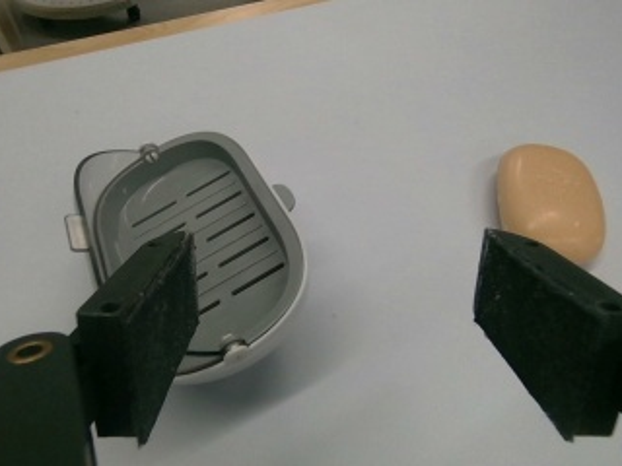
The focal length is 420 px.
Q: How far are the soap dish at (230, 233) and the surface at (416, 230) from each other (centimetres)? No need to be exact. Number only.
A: 12
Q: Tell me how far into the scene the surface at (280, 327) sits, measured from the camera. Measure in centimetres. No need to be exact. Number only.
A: 16
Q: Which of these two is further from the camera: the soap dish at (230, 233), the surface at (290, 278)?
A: soap dish at (230, 233)
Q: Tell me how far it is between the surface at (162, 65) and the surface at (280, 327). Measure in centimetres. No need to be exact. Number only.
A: 30
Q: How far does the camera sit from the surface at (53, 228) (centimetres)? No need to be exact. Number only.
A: 24
